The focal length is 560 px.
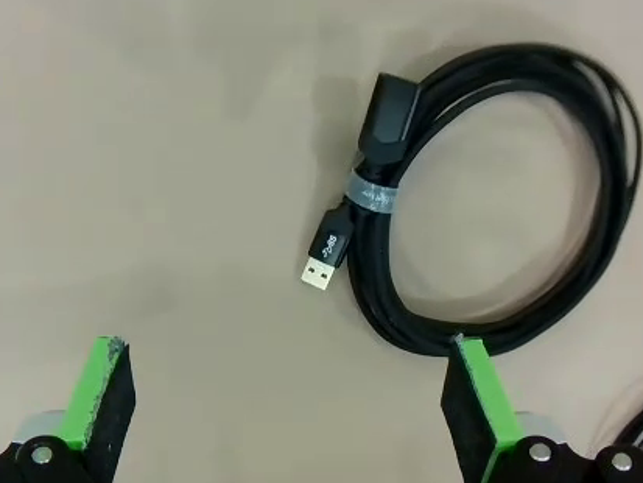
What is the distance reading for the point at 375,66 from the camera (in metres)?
0.216

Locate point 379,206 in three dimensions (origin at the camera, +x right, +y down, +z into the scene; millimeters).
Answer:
(22, -13, 215)

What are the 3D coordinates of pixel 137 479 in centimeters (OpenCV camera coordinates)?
(-9.5, 12.8, 26.9)

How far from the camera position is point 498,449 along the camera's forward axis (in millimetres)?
102

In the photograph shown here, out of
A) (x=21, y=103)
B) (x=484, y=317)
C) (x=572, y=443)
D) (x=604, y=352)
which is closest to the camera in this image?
(x=21, y=103)

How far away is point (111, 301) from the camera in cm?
23.0

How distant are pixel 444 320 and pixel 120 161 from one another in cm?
16.5

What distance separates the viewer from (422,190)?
0.240 meters

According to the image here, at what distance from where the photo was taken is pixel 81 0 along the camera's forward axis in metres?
0.184

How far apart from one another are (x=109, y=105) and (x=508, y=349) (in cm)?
21.8

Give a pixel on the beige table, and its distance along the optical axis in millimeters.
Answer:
(159, 59), 199 millimeters

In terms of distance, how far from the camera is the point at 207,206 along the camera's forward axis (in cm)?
22.3

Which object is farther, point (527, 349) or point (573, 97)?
point (527, 349)

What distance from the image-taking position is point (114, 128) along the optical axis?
8.04 inches

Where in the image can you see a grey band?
(369, 195)

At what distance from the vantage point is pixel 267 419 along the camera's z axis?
0.268 meters

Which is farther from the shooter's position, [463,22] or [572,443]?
[572,443]

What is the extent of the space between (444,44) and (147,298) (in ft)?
0.542

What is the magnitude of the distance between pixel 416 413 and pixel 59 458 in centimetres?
22.7
